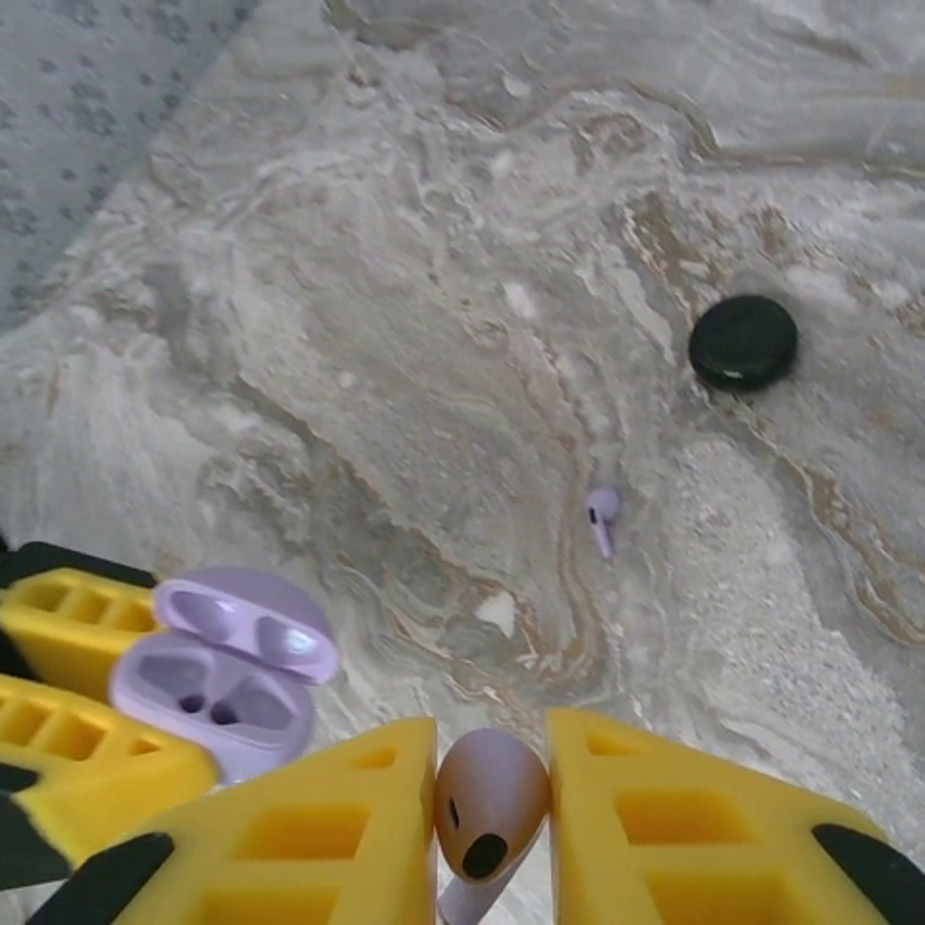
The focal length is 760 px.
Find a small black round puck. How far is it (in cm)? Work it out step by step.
Location: (742, 342)
Edge pixels: (688, 343), (796, 343)
Span in pixels = 796 - 688 = 108 px
Actual span ≈ 4.7 cm
Depth = focal length × actual span / span in pixels = 760 × 4.7 / 108 = 33.1 cm
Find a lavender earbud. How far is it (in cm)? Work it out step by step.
Location: (602, 500)
Edge pixels: (604, 486), (604, 555)
Span in pixels = 555 - 486 = 69 px
Actual span ≈ 3.2 cm
Depth = focal length × actual span / span in pixels = 760 × 3.2 / 69 = 35.2 cm
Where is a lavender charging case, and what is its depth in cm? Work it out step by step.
Location: (224, 679)
Edge pixels: (194, 740), (276, 576)
Span in pixels = √((276 - 194)² + (740 - 576)²) = 183 px
Actual span ≈ 4.3 cm
Depth = focal length × actual span / span in pixels = 760 × 4.3 / 183 = 17.9 cm
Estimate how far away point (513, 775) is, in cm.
8.5
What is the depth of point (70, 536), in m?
0.489
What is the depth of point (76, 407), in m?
0.544
